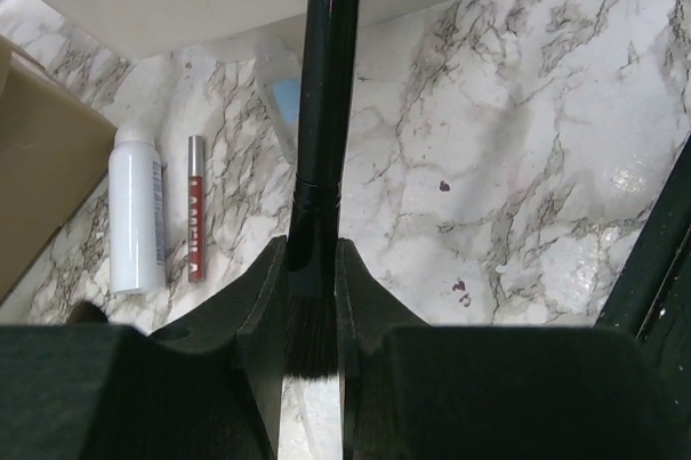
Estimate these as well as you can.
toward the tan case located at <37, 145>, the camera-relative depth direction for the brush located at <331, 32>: farther
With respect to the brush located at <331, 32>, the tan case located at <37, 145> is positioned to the left in the frame.
